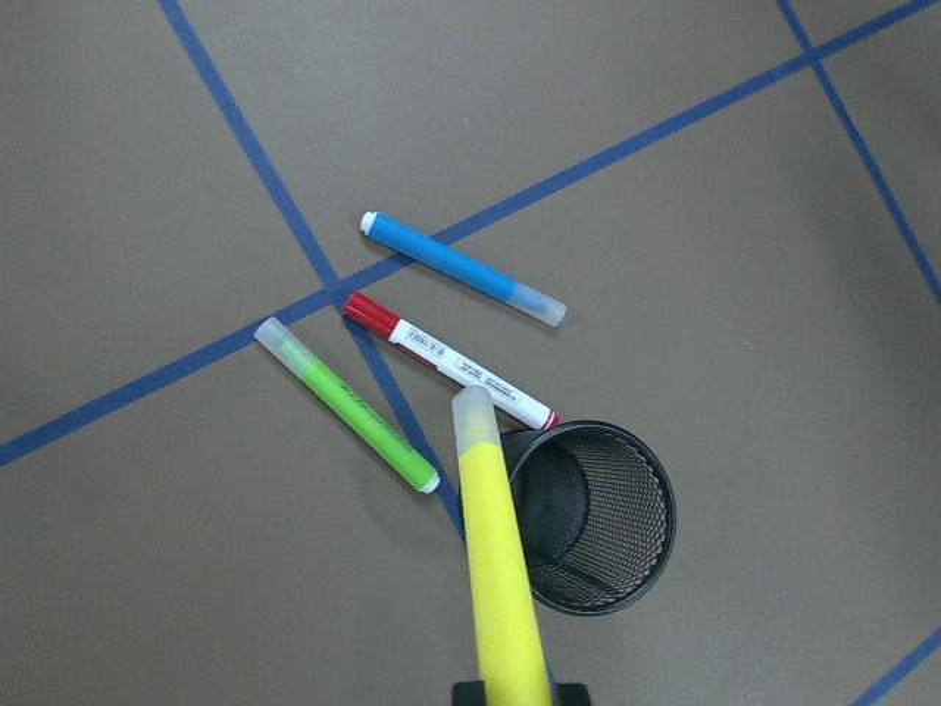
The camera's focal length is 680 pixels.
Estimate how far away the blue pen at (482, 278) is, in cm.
40.7
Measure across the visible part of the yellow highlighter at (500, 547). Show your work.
Physical span ≈ 1.4 cm
Edges: (468, 554), (520, 544)
Span in pixels = √((520 - 468)² + (554 - 544)²) = 53 px
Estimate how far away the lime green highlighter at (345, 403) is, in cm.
38.0
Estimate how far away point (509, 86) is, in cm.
44.2
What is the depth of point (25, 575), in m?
0.344
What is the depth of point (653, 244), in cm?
45.3
